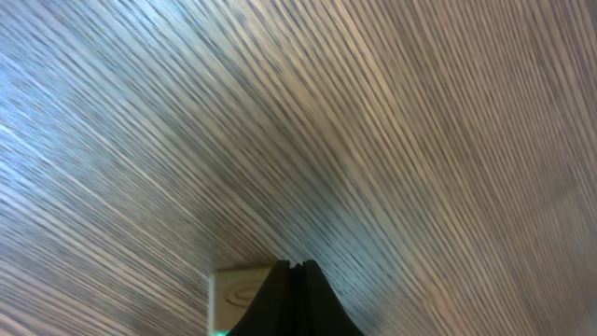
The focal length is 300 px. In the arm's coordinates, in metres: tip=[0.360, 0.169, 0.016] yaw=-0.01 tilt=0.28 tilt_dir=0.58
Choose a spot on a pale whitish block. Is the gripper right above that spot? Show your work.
Pale whitish block: at (235, 285)
Spot straight below the gripper: (280, 232)
Offset right in the image: about -0.019 m
Offset up in the image: about -0.016 m
Image right, in the arm's axes = (cos(yaw), sin(yaw)) = (cos(-0.01), sin(-0.01)) = (1.000, -0.010)
Image up, in the arm's axes = (-sin(yaw), cos(yaw)) = (0.010, 1.000)
Move = offset right * image right + offset up * image up = -0.019 * (1.000, -0.010) + (-0.016) * (0.010, 1.000) = (-0.019, -0.016) m
Goal = tip + move = (0.360, 0.169) + (-0.019, -0.016) = (0.341, 0.153) m
Length of the move = sqrt((-0.019)^2 + (-0.016)^2) = 0.025 m
Lined up (within 0.02 m)? 0.025 >= 0.02, so no
